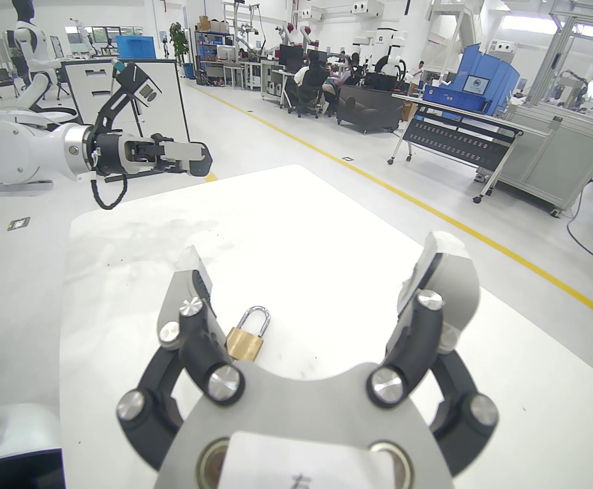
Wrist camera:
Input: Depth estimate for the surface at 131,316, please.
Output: Somewhere near 29.8 centimetres.
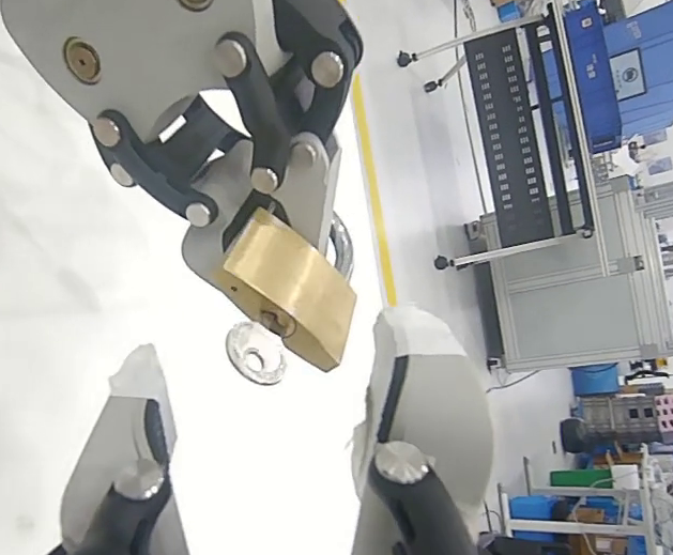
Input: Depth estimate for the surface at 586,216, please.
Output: Somewhere near 252.0 centimetres.
